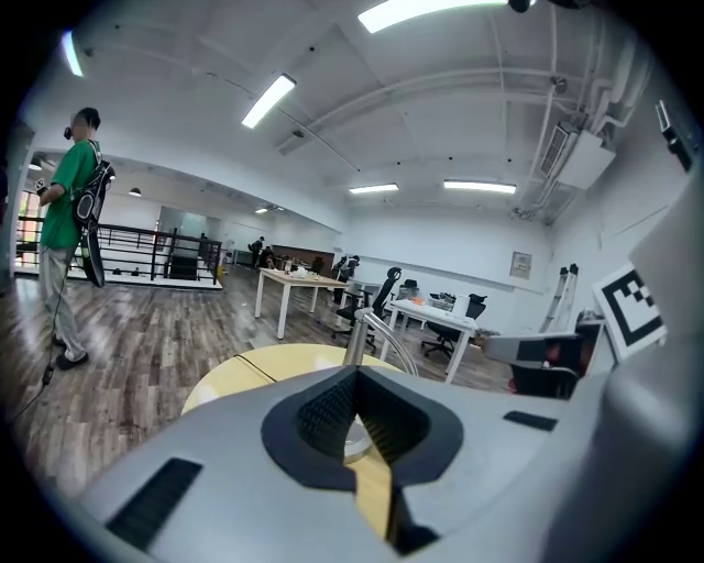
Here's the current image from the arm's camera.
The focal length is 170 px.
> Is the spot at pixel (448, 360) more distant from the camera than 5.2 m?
no
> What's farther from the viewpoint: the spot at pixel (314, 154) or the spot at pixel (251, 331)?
the spot at pixel (314, 154)
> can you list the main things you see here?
gripper, round yellow table, desks, office chairs, person, railing, ceiling lights, black and white marker
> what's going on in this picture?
it's a fisheye view past a grey and black gripper into a big white-walled workspace with desks, office chairs and a person in a green shirt standing off to the left.
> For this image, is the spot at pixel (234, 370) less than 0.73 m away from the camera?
yes
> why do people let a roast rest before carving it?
resting lets the juices settle back into the meat so less runs out when you slice it.
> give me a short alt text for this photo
wide fisheye shot from a gripper over a round yellow table in an open office with a wood-look floor.
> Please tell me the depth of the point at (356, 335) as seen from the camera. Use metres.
0.24 m
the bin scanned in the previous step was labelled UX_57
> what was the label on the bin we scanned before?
the bin was labelled UX_57.
